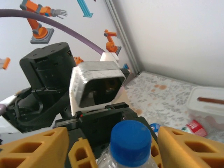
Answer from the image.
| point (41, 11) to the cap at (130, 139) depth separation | 534 mm. |
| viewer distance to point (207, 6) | 474 mm. |
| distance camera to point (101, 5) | 765 mm. |
